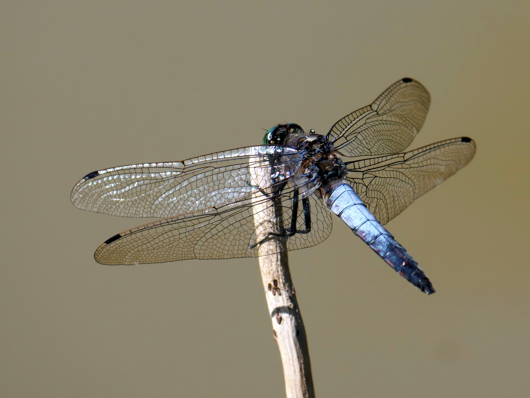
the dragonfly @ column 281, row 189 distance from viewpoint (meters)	0.077
